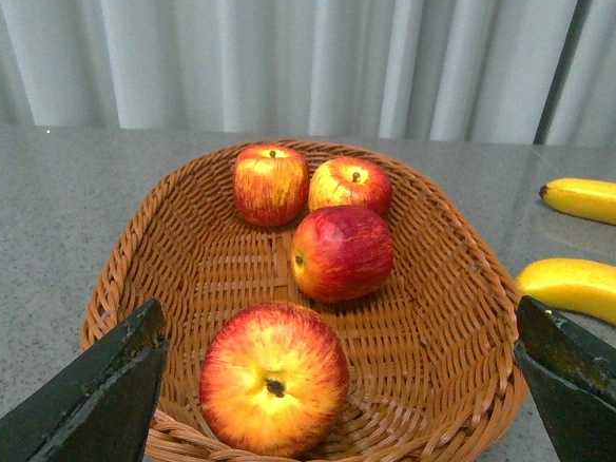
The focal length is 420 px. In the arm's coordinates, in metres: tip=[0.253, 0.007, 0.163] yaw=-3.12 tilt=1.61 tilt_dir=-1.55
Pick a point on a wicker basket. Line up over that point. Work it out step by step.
Wicker basket: at (439, 388)
Spot straight below the gripper: below the picture
Offset right in the picture ≈ 0.078 m
Offset up in the picture ≈ 0.084 m
Picture right, in the arm's axes = (cos(yaw), sin(yaw)) = (cos(-3.12), sin(-3.12)) = (-1.000, -0.022)
Picture up, in the arm's axes = (-sin(yaw), cos(yaw)) = (0.022, -1.000)
Move = offset right × picture right + offset up × picture up = 0.078 × (-1.000, -0.022) + 0.084 × (0.022, -1.000) = (-0.076, -0.086) m
New position = tip + move = (0.253, 0.007) + (-0.076, -0.086) = (0.177, -0.079) m
Distance to move = √((-0.076)² + (-0.086)²) = 0.115 m
Lined up already (within 0.02 m)? 0.115 ≥ 0.02, so no
